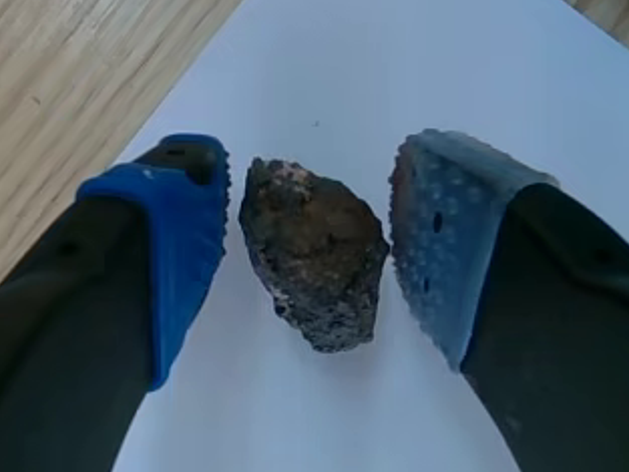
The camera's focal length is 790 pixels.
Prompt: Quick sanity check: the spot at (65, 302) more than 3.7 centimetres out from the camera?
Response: yep

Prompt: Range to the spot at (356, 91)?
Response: approximately 13.1 centimetres

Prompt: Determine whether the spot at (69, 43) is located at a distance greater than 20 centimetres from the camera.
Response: nope

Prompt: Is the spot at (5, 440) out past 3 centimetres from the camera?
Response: yep

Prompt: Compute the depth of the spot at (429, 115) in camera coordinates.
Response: approximately 13.1 centimetres

